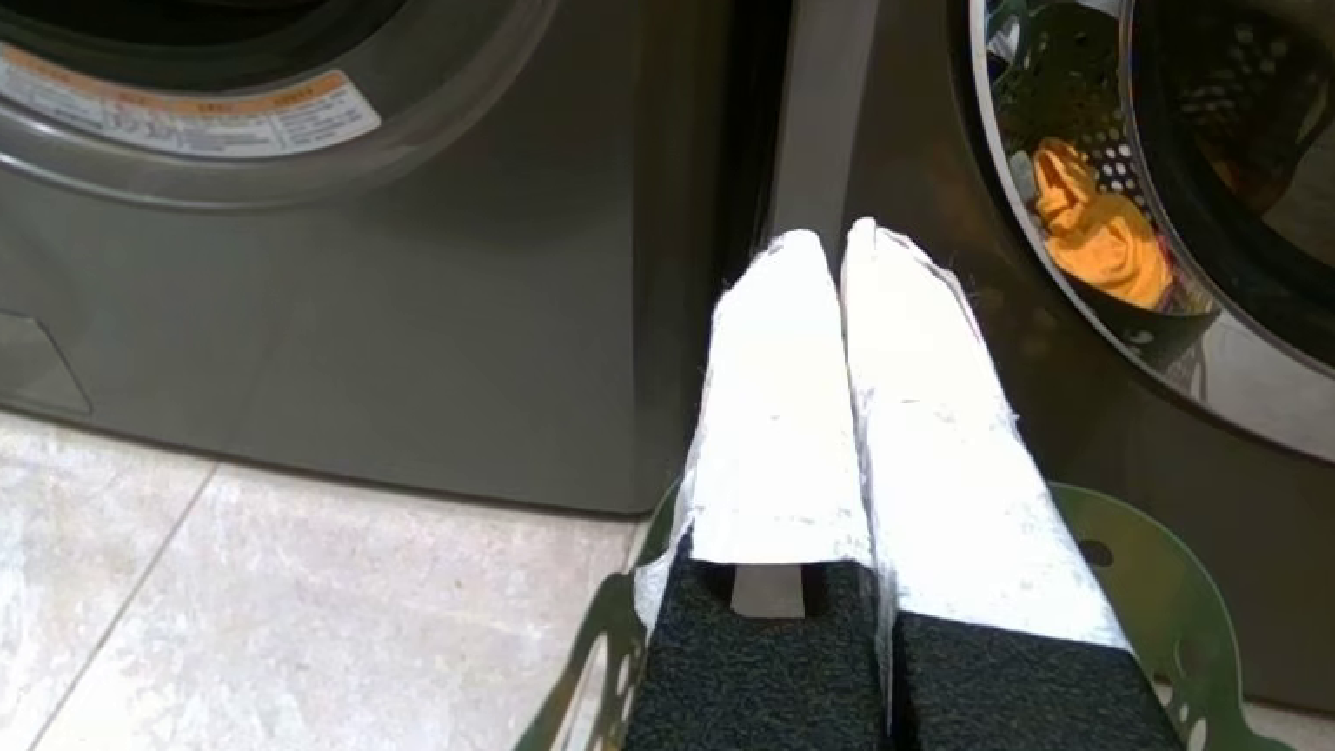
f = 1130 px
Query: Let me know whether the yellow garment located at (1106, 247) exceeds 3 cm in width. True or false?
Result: True.
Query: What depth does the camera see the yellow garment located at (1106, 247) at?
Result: 521 mm.
